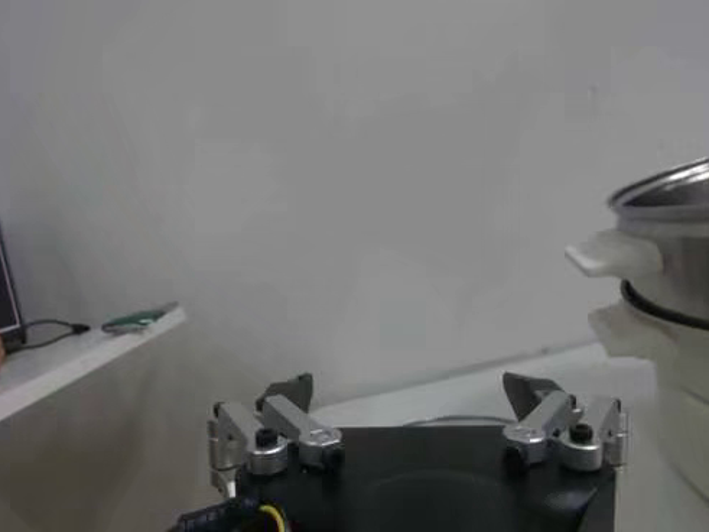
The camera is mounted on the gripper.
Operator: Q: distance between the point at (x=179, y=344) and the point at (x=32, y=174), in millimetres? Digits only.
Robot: 341
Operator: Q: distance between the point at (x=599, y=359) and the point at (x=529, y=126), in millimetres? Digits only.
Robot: 308
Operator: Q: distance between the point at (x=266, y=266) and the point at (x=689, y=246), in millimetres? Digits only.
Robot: 547
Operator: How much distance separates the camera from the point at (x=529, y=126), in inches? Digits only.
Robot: 23.4
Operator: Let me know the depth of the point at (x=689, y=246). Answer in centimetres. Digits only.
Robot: 25.4
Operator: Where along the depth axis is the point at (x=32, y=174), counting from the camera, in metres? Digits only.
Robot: 0.750
